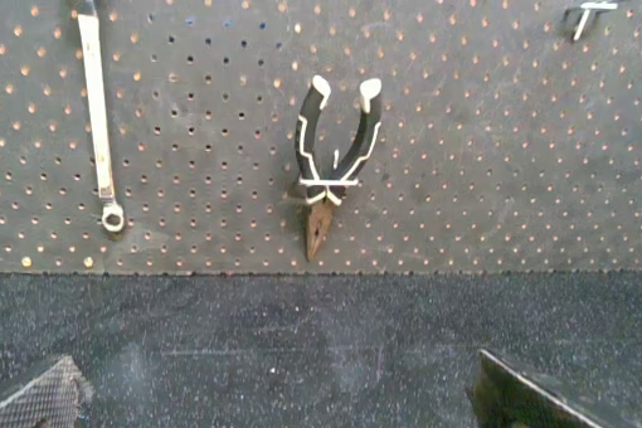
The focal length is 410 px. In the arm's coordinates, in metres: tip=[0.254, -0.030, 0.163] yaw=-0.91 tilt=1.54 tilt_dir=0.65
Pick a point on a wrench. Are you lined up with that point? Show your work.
Wrench: pixel (97, 113)
Spot straight below the gripper: below the picture
Offset right in the picture ≈ -0.137 m
Offset up in the picture ≈ 0.226 m
Picture right, in the arm's axes = (cos(yaw), sin(yaw)) = (cos(-0.91), sin(-0.91)) = (0.614, -0.790)
Picture up, in the arm's axes = (-sin(yaw), cos(yaw)) = (0.790, 0.614)
Move = offset right × picture right + offset up × picture up = -0.137 × (0.614, -0.790) + 0.226 × (0.790, 0.614) = (0.094, 0.247) m
Goal = tip + move = (0.254, -0.030) + (0.094, 0.247) = (0.348, 0.217) m
Length of the move = √(0.094² + 0.247²) = 0.264 m
Lined up (within 0.02 m)? 0.264 ≥ 0.02, so no
